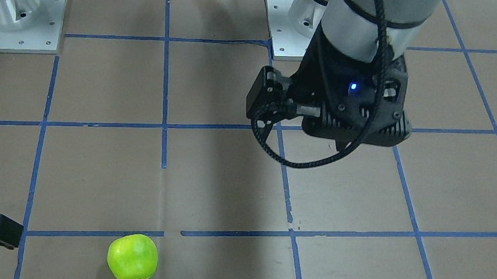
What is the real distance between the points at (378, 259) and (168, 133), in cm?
47.0
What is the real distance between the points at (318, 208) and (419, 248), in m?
0.20
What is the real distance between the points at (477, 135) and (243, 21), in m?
0.58
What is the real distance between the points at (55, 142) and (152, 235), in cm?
28.2
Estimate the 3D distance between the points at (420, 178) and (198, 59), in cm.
53.9
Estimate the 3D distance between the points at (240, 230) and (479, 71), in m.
0.71
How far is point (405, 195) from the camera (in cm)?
91.3
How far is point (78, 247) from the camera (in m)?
0.83
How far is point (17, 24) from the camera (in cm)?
105.8
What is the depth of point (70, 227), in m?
0.85
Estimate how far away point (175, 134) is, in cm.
96.1
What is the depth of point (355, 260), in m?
0.84
